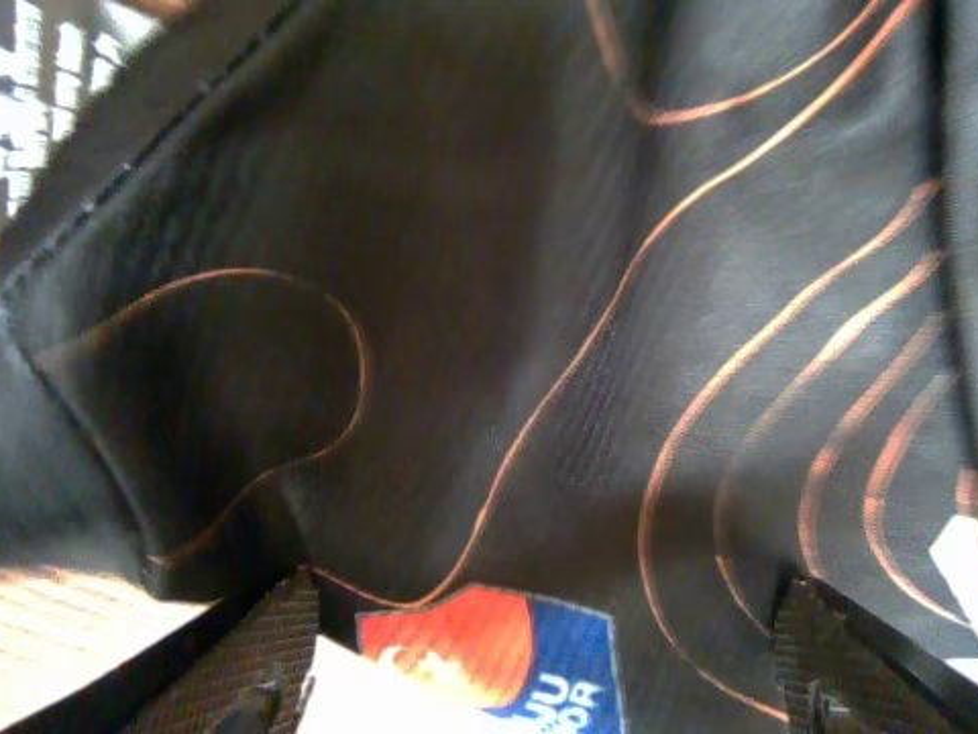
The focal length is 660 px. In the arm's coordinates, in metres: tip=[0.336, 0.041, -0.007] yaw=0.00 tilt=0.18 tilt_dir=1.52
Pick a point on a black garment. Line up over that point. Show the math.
Black garment: at (557, 298)
Going straight down, the gripper lands at: (545, 595)
Gap right in the picture ~ 0.001 m
Gap up in the picture ~ 0.044 m
Picture right, in the arm's axes = (cos(yaw), sin(yaw)) = (cos(0.00), sin(0.00)) = (1.000, 0.000)
Picture up, in the arm's axes = (-sin(yaw), cos(yaw)) = (0.000, 1.000)
Move = gap right * picture right + gap up * picture up = 0.001 * (1.000, 0.000) + 0.044 * (0.000, 1.000) = (0.001, 0.044) m
Target = tip + move = (0.336, 0.041) + (0.001, 0.044) = (0.337, 0.085) m
Distance to move = sqrt(0.001**2 + 0.044**2) = 0.044 m
Lined up before moving (within 0.02 m)? 0.044 >= 0.02, so no
